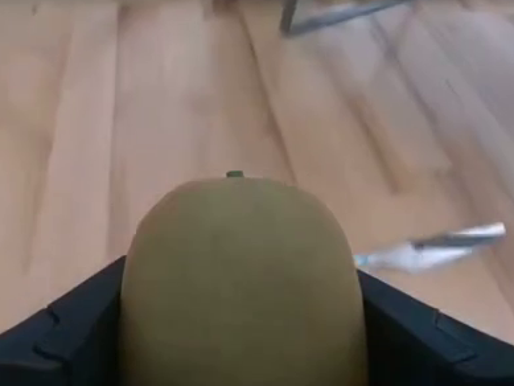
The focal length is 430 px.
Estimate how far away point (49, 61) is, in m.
0.401
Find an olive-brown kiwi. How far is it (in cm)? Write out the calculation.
Position in the image: (242, 304)
Edges: (120, 302), (362, 302)
Span in the image = 362 - 120 = 242 px
Actual span ≈ 4.5 cm
Distance from the camera = focal length * actual span / span in the image = 430 * 4.5 / 242 = 8.0 cm
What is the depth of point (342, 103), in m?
0.384
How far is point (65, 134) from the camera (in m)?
0.341
